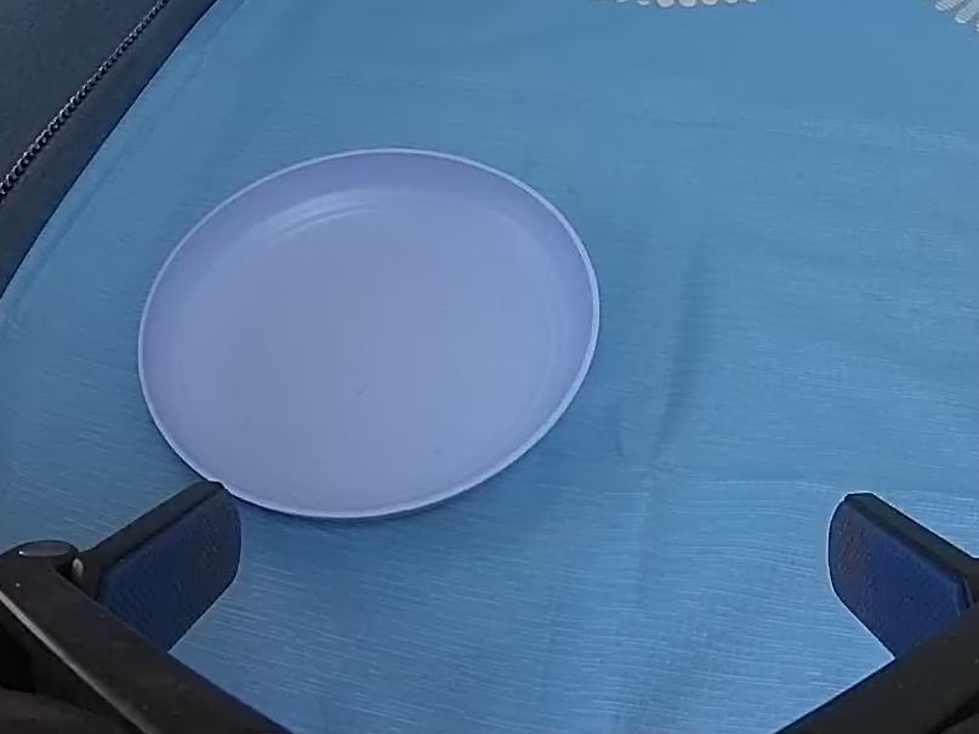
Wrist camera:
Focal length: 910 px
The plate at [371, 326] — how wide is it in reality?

The plate at [371, 326] is approximately 20.0 centimeters in width.

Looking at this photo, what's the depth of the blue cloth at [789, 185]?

The blue cloth at [789, 185] has a depth from the camera of 45.9 centimeters.

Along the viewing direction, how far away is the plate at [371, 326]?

The plate at [371, 326] sits 40.0 centimeters from the camera.

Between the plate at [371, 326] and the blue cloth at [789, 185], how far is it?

A string stretched from the blue cloth at [789, 185] to the plate at [371, 326] would measure 22.5 centimeters.

